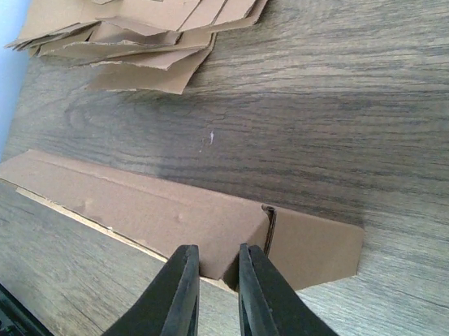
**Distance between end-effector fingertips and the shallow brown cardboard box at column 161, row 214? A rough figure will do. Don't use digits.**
Three centimetres.

